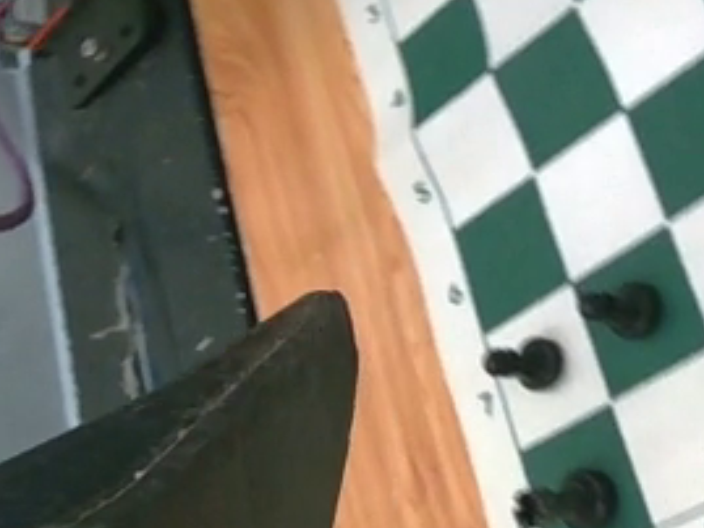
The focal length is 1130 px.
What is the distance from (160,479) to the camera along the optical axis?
92mm

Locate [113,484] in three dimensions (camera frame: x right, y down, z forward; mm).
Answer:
(-17, 17, 92)

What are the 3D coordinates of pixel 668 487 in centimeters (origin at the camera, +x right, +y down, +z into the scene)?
(8.4, 6.0, 29.3)

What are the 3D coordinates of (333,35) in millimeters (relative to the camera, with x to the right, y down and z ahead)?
(-5, -85, 420)

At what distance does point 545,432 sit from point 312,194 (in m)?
0.139

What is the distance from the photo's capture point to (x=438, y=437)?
36.2cm

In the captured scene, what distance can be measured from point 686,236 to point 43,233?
0.357m

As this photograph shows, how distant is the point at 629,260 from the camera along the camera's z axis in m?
0.308

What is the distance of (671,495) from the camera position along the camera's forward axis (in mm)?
293

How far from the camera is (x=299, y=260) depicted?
1.393 ft

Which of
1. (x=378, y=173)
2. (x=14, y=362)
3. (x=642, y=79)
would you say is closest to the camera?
(x=642, y=79)

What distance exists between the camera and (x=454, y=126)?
0.365 metres

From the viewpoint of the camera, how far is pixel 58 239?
1.813 ft

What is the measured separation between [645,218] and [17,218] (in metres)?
0.341

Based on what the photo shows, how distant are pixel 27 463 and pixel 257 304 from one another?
341 mm

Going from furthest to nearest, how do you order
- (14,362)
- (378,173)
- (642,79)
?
(14,362)
(378,173)
(642,79)

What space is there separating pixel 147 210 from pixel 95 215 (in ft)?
0.128

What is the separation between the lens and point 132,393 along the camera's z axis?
486 mm

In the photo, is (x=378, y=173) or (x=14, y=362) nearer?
(x=378, y=173)

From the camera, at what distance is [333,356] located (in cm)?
14.1

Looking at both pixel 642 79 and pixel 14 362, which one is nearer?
pixel 642 79

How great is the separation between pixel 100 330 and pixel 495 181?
0.752 ft
